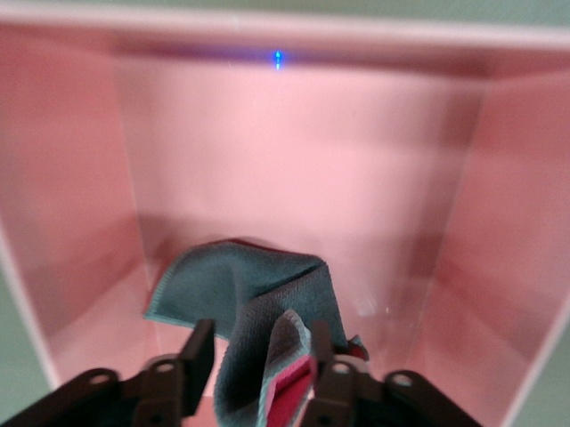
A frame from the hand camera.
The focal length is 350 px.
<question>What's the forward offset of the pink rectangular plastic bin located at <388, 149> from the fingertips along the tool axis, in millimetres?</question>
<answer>64</answer>
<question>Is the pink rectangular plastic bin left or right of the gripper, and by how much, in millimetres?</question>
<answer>76 right</answer>
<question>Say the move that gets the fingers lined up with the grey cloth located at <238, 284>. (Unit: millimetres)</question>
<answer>23 left, 2 up</answer>
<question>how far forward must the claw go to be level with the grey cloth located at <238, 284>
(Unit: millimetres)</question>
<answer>80</answer>
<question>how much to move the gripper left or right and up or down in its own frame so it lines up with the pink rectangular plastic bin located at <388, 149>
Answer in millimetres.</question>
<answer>76 right, 95 up</answer>
